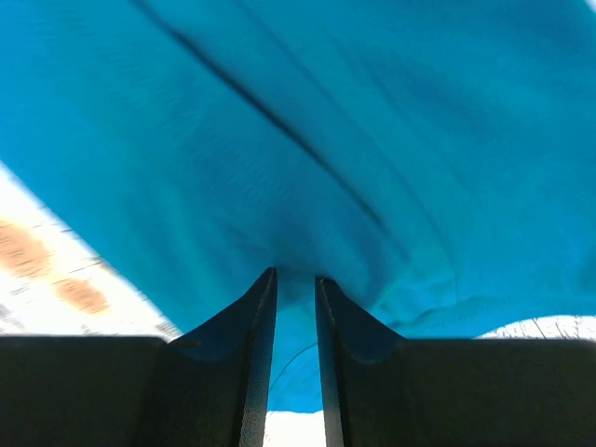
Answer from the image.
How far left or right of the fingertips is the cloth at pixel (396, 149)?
right 3.5 cm
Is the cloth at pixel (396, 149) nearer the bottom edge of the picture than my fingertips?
no
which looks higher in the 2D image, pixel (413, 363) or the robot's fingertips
the robot's fingertips
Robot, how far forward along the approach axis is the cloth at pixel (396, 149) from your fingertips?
2.0 cm
